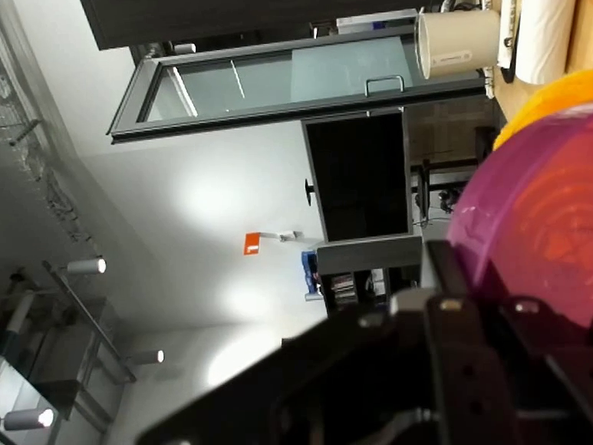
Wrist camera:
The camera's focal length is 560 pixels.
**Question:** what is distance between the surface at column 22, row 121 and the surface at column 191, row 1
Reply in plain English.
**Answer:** About 3.56 meters.

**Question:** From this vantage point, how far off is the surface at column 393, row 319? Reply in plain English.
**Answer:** Looks like 0.12 meters.

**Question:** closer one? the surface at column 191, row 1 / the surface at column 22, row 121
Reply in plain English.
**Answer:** The surface at column 191, row 1 is closer.

